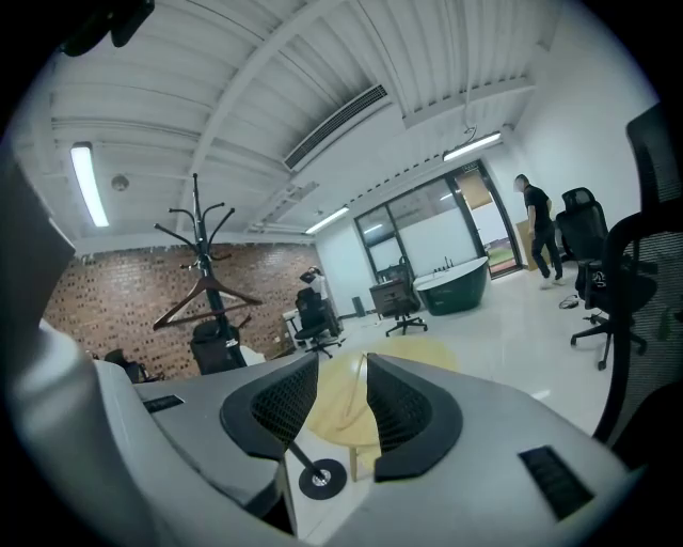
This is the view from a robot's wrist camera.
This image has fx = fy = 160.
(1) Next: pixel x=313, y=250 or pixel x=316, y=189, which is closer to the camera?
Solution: Pixel x=316, y=189.
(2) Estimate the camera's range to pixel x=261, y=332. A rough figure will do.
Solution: 347 cm.
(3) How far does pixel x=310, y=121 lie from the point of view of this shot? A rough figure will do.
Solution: 182 cm.
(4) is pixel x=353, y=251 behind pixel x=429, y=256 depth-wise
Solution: Yes.
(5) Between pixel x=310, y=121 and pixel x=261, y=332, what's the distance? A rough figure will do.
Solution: 416 cm.
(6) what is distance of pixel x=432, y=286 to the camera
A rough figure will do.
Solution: 281 cm.
